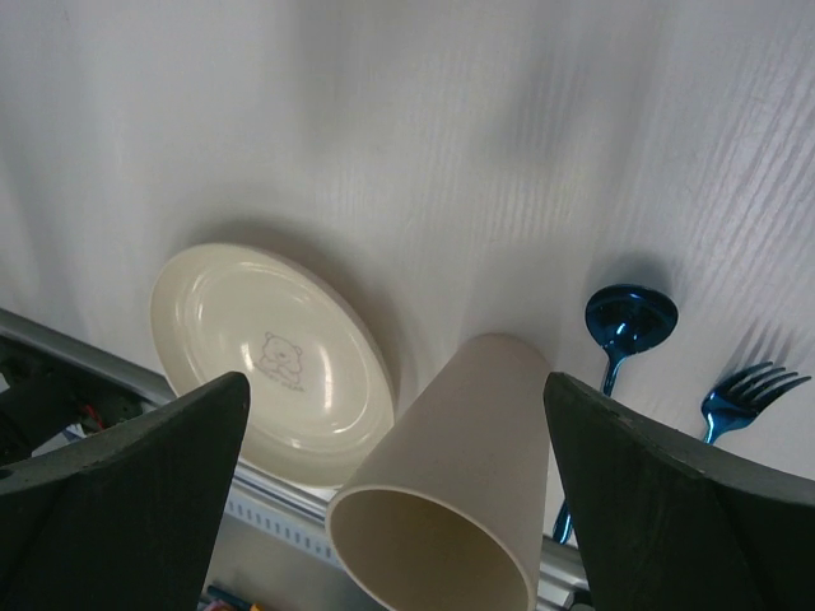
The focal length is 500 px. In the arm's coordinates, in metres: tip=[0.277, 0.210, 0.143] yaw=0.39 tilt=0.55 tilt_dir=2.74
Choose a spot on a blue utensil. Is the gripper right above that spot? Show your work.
Blue utensil: pixel (740, 397)
Going straight down, the gripper lands at: (496, 242)
Gap right in the image ≈ 0.126 m
Gap up in the image ≈ -0.059 m
Image right, in the arm's axes = (cos(yaw), sin(yaw)) = (cos(0.39), sin(0.39)) = (0.925, 0.380)
Image up, in the arm's axes = (-sin(yaw), cos(yaw)) = (-0.380, 0.925)
Move = gap right × image right + gap up × image up = 0.126 × (0.925, 0.380) + (-0.059) × (-0.380, 0.925) = (0.139, -0.007) m
Target = tip + move = (0.277, 0.210) + (0.139, -0.007) = (0.416, 0.203) m
Distance to move = √(0.139² + (-0.007)²) = 0.139 m
Lined up (within 0.02 m)? 0.139 ≥ 0.02, so no
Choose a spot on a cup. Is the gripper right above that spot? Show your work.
Cup: pixel (434, 525)
Going straight down, the gripper lands at: (496, 242)
Gap right in the image ≈ 0.002 m
Gap up in the image ≈ -0.112 m
Image right, in the arm's axes = (cos(yaw), sin(yaw)) = (cos(0.39), sin(0.39)) = (0.925, 0.380)
Image up, in the arm's axes = (-sin(yaw), cos(yaw)) = (-0.380, 0.925)
Move = gap right × image right + gap up × image up = 0.002 × (0.925, 0.380) + (-0.112) × (-0.380, 0.925) = (0.044, -0.103) m
Target = tip + move = (0.277, 0.210) + (0.044, -0.103) = (0.321, 0.107) m
Distance to move = √(0.044² + (-0.103)²) = 0.112 m
Lined up (within 0.02 m)? 0.112 ≥ 0.02, so no
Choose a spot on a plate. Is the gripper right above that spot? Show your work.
Plate: pixel (233, 308)
Going straight down, the gripper lands at: (496, 242)
Gap right in the image ≈ -0.182 m
Gap up in the image ≈ -0.081 m
Image right, in the arm's axes = (cos(yaw), sin(yaw)) = (cos(0.39), sin(0.39)) = (0.925, 0.380)
Image up, in the arm's axes = (-sin(yaw), cos(yaw)) = (-0.380, 0.925)
Move = gap right × image right + gap up × image up = -0.182 × (0.925, 0.380) + (-0.081) × (-0.380, 0.925) = (-0.138, -0.144) m
Target = tip + move = (0.277, 0.210) + (-0.138, -0.144) = (0.139, 0.066) m
Distance to move = √((-0.138)² + (-0.144)²) = 0.199 m
Lined up (within 0.02 m)? 0.199 ≥ 0.02, so no
